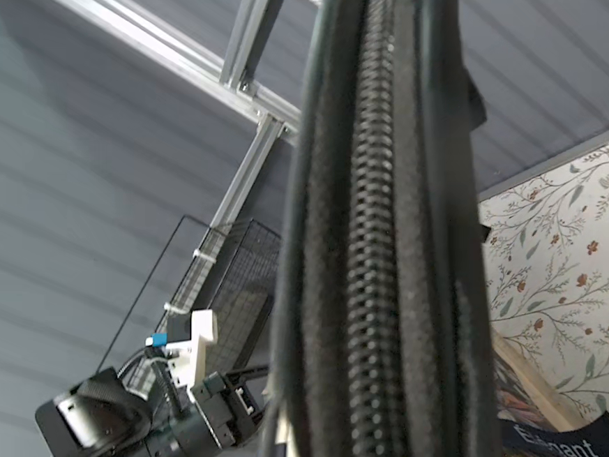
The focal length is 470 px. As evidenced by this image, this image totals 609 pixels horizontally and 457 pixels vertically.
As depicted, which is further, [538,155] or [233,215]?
[233,215]

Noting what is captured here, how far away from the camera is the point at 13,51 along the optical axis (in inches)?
32.89

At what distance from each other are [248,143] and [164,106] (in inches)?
5.55

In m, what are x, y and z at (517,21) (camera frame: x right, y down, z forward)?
(0.252, -0.230, 0.525)

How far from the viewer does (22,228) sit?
0.795 meters

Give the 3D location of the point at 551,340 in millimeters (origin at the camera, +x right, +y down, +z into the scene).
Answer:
(288, 123, 494)

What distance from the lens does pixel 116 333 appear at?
0.803m

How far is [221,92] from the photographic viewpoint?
2.978ft

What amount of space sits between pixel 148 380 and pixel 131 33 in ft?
1.724

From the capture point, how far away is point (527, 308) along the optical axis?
56.1 centimetres

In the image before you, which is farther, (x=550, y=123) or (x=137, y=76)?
(x=137, y=76)

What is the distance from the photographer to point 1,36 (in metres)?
0.834

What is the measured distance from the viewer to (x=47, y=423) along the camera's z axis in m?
0.480

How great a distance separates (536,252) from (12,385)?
0.736m

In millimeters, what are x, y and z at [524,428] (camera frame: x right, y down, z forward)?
(174, 149, 337)

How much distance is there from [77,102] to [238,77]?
238mm

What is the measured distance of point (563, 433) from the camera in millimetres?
349

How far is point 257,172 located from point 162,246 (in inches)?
7.70

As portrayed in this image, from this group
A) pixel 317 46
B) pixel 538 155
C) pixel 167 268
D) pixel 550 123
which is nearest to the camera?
pixel 317 46

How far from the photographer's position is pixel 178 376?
53.1cm

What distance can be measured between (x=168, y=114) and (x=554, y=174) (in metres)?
0.640

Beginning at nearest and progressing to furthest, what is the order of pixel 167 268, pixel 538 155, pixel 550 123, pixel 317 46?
pixel 317 46 → pixel 550 123 → pixel 538 155 → pixel 167 268
